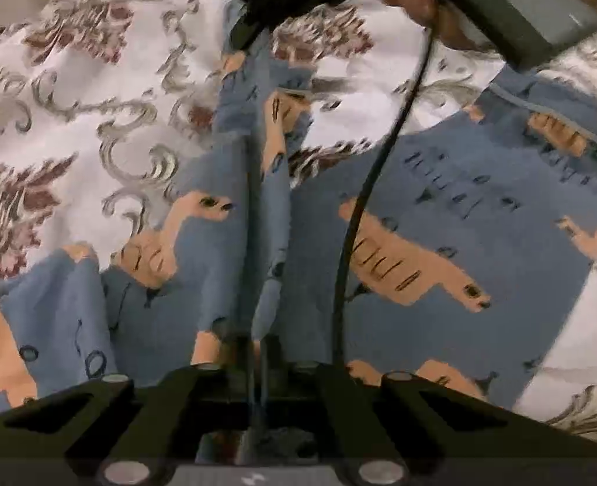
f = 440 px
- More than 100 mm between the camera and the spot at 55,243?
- yep
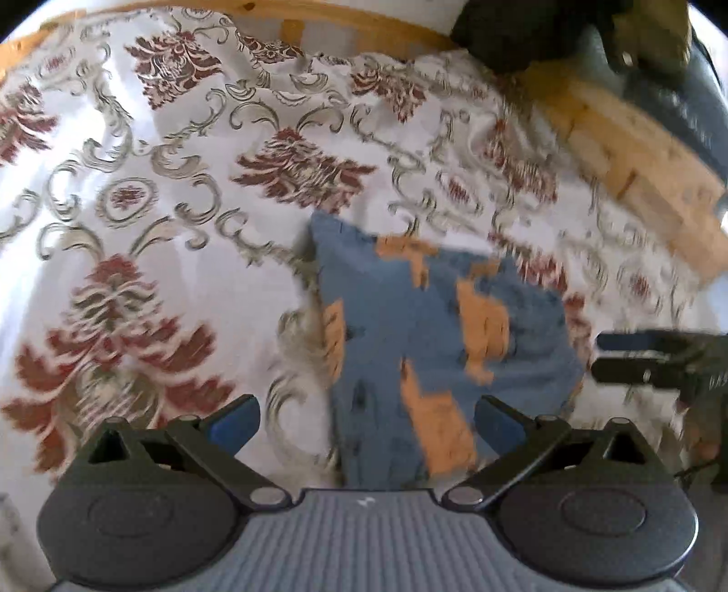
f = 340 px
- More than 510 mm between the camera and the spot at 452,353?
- nope
